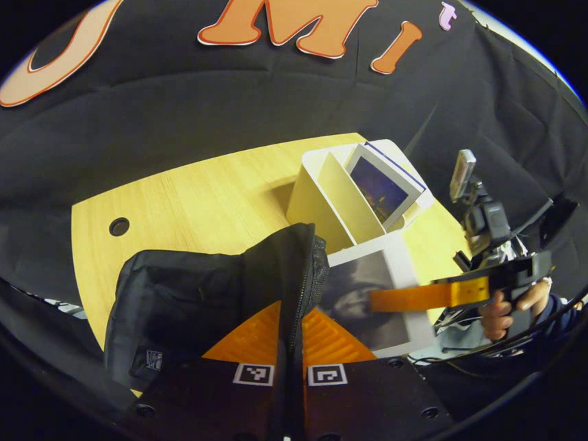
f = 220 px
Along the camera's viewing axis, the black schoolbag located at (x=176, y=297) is 12.6 in out.
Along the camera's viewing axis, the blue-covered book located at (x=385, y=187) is 16.0 in out.
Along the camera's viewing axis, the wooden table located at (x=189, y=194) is 20.5 in out.
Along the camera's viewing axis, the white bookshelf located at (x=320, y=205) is 16.4 in out.
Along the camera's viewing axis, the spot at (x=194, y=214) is 19.3 in out.
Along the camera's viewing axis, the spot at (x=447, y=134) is 31.4 in out.
